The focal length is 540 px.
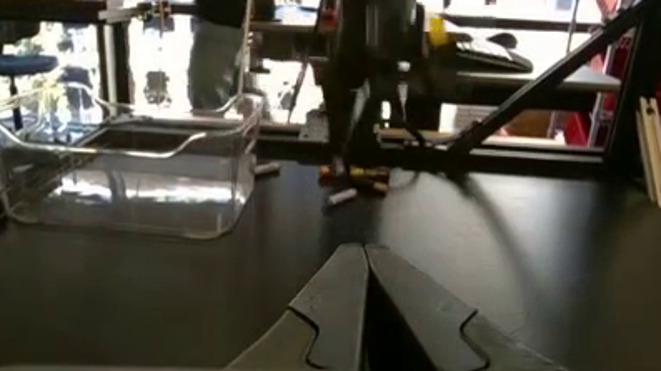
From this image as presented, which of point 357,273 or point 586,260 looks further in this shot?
point 586,260

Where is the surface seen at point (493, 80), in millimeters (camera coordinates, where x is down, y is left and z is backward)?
(-220, -338, -1143)

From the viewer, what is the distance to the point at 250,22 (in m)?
1.092

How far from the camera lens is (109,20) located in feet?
6.341

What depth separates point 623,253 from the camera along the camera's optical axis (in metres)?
0.553

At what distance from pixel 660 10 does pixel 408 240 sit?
439 mm

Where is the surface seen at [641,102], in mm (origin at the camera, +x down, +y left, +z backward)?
(-109, -405, -721)

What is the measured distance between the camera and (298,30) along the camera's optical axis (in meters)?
1.057

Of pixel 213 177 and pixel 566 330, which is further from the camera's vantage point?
pixel 213 177

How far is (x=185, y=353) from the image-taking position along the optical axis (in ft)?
1.177

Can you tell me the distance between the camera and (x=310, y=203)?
617 mm

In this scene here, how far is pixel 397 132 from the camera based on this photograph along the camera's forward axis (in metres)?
0.810

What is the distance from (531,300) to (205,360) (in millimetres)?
272

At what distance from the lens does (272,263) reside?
1.579 feet

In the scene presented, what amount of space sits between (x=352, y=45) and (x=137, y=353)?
27.4 cm

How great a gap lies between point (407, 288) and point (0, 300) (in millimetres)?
424

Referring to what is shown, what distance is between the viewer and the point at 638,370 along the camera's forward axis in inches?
15.10

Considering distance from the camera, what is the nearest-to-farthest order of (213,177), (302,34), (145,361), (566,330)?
(145,361), (566,330), (213,177), (302,34)

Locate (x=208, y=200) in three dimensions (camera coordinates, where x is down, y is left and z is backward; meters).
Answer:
(0.014, 0.116, -0.508)

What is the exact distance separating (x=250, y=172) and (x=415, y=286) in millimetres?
521

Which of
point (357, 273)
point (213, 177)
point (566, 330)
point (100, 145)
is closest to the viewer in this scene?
point (357, 273)

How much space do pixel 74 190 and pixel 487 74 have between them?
2.943 ft

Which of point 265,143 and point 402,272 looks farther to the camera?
point 265,143
